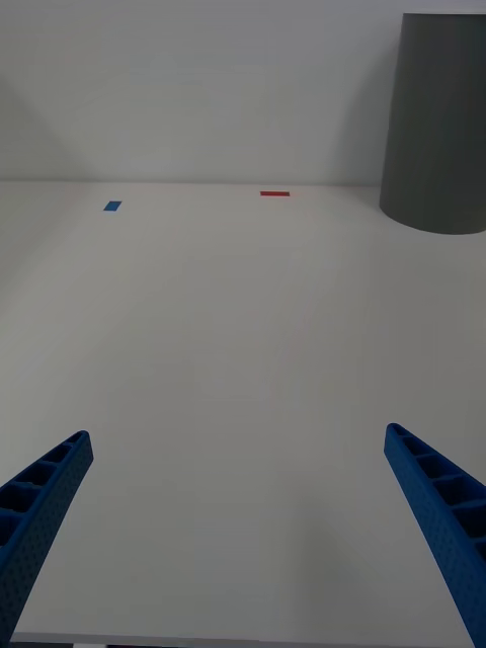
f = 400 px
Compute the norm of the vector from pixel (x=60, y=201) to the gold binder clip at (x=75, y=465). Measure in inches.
I can't find the gold binder clip in this picture.
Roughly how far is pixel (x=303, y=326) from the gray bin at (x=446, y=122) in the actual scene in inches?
11.2 inches
